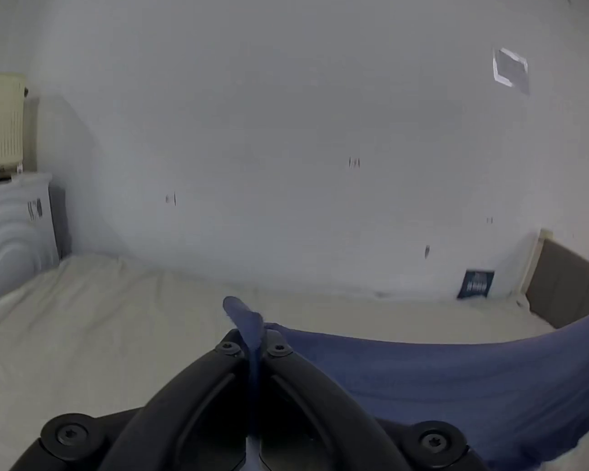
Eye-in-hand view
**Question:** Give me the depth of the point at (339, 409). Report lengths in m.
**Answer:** 0.060 m

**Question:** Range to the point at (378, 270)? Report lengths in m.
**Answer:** 0.953 m

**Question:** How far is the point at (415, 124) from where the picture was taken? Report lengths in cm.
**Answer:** 78.1 cm

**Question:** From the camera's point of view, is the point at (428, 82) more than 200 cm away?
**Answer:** No

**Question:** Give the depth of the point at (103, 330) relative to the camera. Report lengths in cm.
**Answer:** 51.1 cm

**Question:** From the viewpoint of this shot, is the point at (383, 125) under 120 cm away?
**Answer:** Yes

